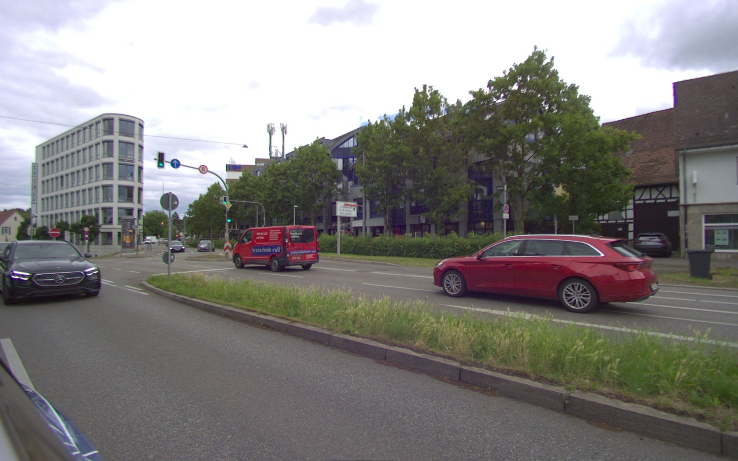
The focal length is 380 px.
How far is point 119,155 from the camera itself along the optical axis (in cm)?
6034

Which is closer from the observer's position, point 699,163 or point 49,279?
point 49,279

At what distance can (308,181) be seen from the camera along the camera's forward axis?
48983 mm

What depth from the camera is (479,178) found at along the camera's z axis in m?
34.8

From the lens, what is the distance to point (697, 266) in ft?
19.7

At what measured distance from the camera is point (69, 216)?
68.2 m

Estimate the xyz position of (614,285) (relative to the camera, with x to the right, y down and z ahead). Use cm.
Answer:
(436, 95, 668)

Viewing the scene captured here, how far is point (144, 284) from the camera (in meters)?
14.7

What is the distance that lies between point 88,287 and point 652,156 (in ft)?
148

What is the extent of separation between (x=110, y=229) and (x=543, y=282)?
221ft

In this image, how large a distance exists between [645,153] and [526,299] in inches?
1559

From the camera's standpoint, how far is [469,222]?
116ft

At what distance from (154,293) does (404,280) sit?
807 centimetres

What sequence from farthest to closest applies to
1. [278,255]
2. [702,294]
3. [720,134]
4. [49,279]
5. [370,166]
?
[370,166]
[720,134]
[278,255]
[49,279]
[702,294]

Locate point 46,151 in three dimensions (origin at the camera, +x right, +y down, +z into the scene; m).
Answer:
(-63.40, -15.02, 76.68)

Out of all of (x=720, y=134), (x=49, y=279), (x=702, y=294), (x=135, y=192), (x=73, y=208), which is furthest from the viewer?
(x=73, y=208)

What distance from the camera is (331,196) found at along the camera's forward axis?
49066 millimetres

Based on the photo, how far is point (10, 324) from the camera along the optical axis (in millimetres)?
7546

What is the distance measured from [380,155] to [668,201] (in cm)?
2637

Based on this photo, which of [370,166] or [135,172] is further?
[135,172]

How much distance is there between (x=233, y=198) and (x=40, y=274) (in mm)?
62692

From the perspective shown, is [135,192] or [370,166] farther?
[135,192]

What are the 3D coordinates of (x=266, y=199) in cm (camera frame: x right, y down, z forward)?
(-1434, -424, 5717)
